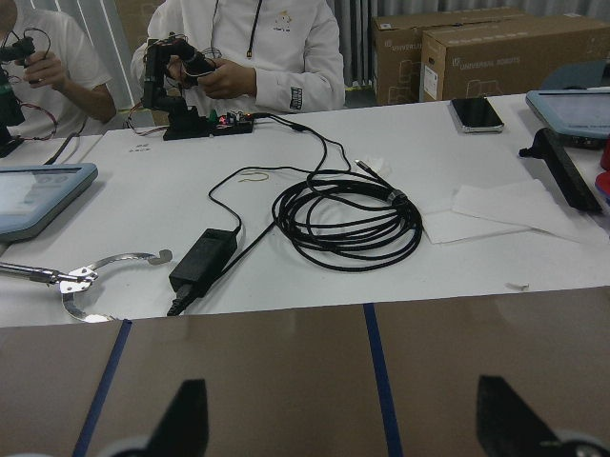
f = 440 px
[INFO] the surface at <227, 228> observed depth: 0.683 m
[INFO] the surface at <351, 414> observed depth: 0.338 m
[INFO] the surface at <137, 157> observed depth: 0.914 m
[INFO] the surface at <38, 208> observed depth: 0.714 m
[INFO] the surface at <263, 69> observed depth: 1.213 m
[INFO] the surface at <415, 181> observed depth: 0.746 m
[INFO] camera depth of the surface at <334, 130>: 0.936 m
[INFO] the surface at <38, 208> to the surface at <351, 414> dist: 0.629 m
